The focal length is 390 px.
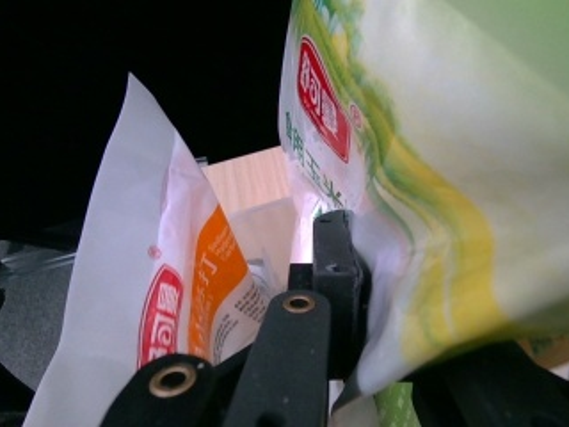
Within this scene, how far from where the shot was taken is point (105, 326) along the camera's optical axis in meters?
0.121

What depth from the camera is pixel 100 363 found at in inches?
4.63

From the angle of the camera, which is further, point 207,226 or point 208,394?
point 207,226

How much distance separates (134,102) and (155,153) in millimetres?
23

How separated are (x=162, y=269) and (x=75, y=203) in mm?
1060

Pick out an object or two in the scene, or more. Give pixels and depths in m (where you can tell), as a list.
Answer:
- green bag (493,178)
- orange bag (180,287): 0.151 m

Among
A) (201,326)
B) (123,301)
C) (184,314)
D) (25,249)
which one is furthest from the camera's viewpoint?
(25,249)

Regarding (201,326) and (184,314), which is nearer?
(184,314)

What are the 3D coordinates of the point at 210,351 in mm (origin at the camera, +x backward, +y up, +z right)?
(-200, -70, -37)

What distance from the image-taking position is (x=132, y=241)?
0.139 metres

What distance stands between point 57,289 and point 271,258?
1168mm

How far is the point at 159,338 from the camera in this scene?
5.34 inches

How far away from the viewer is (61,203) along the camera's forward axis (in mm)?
1070

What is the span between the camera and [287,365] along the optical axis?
0.057m

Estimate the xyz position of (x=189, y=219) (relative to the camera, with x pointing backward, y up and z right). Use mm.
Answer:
(-169, -3, -40)

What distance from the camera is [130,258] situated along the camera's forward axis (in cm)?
13.6

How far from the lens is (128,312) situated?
12.9 centimetres

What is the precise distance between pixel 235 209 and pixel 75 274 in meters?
0.291
